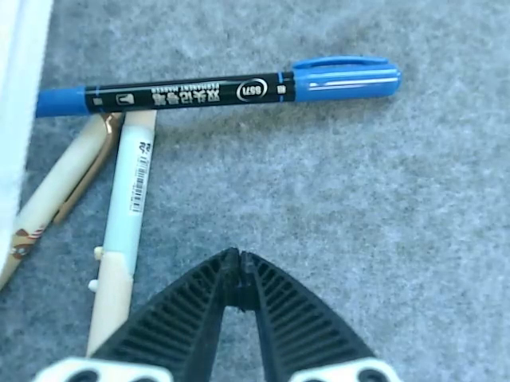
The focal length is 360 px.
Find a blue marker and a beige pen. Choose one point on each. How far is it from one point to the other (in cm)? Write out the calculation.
Blue marker: pixel (216, 90), depth ≈ 13.0 cm
Beige pen: pixel (60, 191), depth ≈ 14.0 cm
Gap in the image plane ≈ 7.2 cm
Depth gap = 14.0 - 13.0 = 1.0 cm
Total distance = √(gap in the image plane² + depth gap²) = √(7.2² + 1.0²) = 7.3 cm
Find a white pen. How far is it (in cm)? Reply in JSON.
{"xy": [128, 207], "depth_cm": 13.5}
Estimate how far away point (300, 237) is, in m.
0.14
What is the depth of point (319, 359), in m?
0.08
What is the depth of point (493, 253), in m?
0.13
